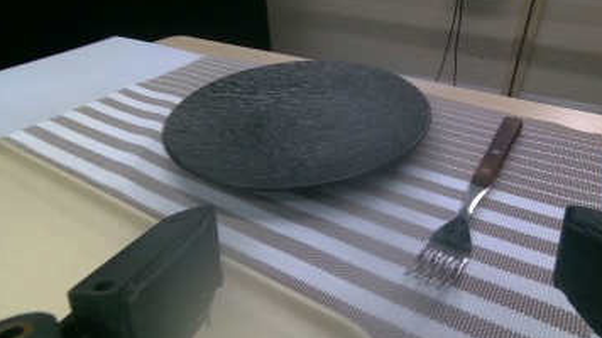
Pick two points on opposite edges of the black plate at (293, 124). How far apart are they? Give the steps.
Actual span ~ 19.8 cm
Edges: (165, 143), (428, 106)
Span in the image = sqrt((428 - 165)**2 + (143 - 106)**2) = 266 px
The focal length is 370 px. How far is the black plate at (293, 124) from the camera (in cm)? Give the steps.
Depth = focal length * actual span / span in the image = 370 * 19.8 / 266 = 27.5 cm
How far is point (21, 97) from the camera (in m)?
0.383
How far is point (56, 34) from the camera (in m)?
0.712
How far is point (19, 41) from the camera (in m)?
0.666
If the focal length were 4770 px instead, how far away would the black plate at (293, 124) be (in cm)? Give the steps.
Depth = focal length * actual span / span in the image = 4770 * 19.8 / 266 = 355.1 cm
